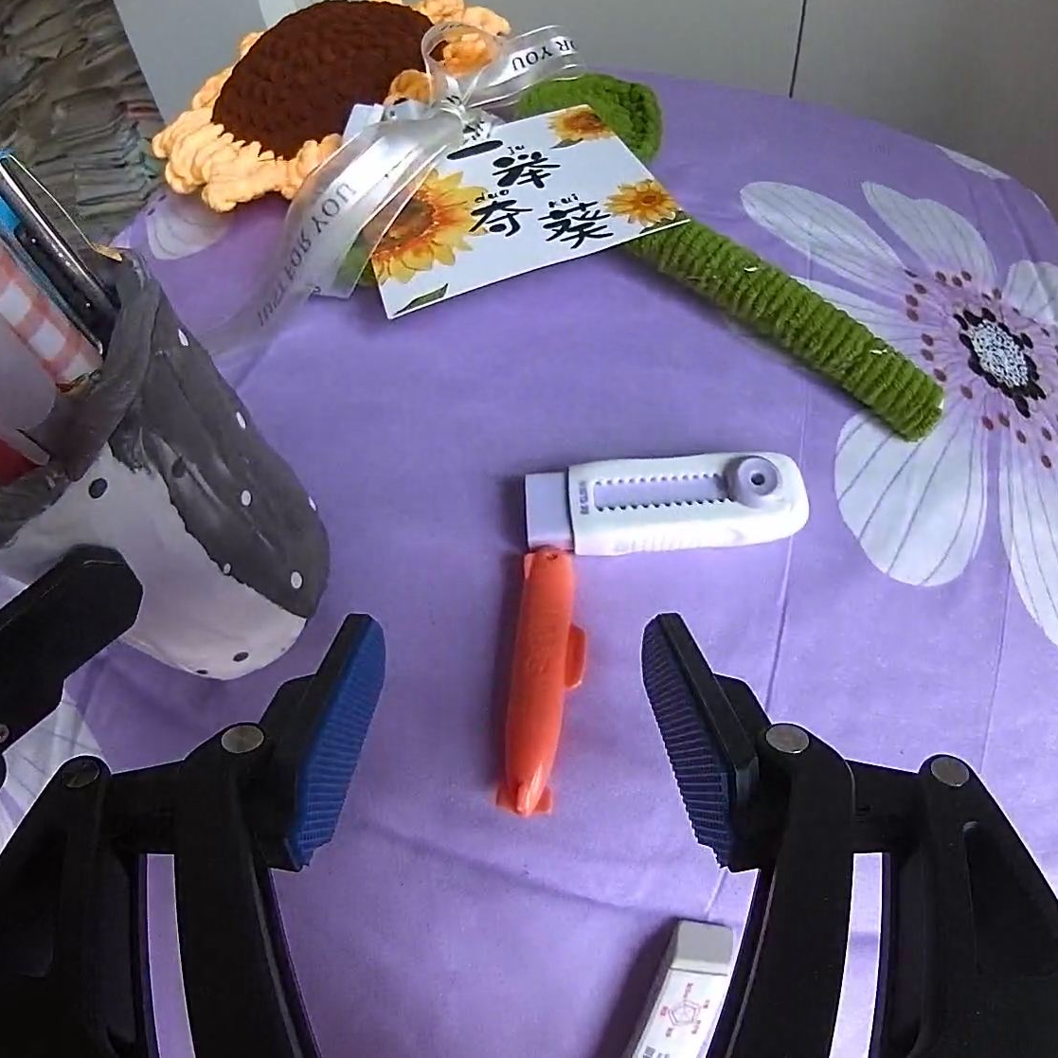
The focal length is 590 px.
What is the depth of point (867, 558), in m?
0.148
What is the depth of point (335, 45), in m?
0.216
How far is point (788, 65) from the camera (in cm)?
41.5
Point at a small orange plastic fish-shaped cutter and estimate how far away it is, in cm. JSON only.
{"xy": [538, 680], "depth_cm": 13.0}
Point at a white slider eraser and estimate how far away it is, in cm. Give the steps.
Pixel: (671, 505)
Endpoints: (664, 457), (670, 550)
Size in the image = √((670 - 664)² + (550 - 457)²) = 93 px
Real size ≈ 2.5 cm
Depth = focal length · real size / size in the image = 590 · 2.5 / 93 = 15.9 cm
